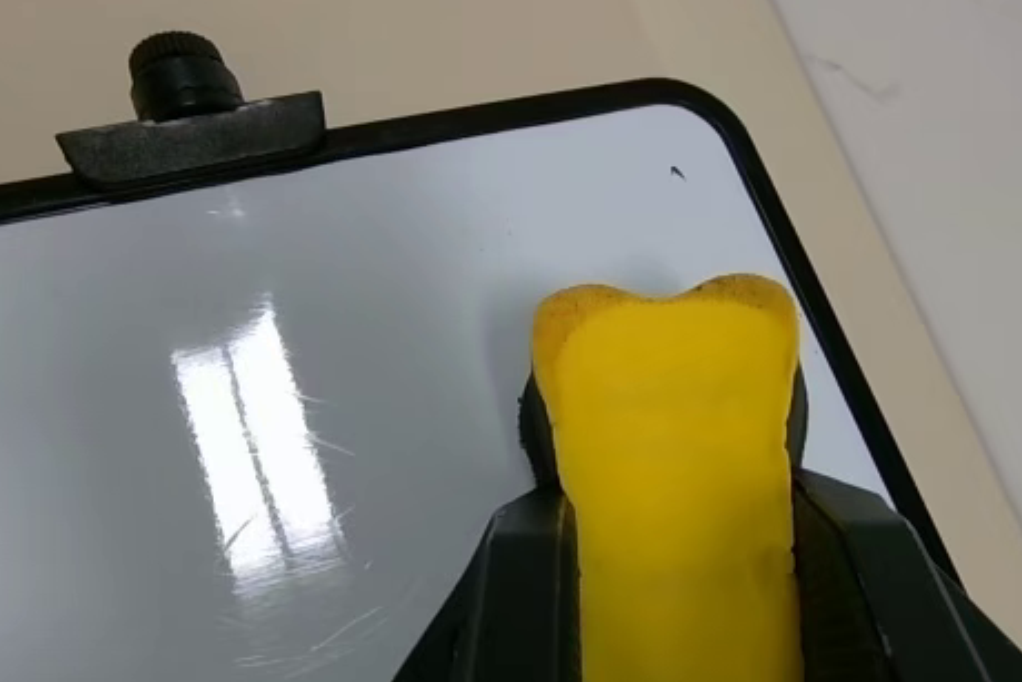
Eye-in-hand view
Is the yellow eraser to the right of the black knob or to the left of it, in the image? Return JSON.
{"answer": "right"}

To get to the yellow eraser, does the black knob need to travel up or down in the frame? Return JSON.
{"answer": "down"}

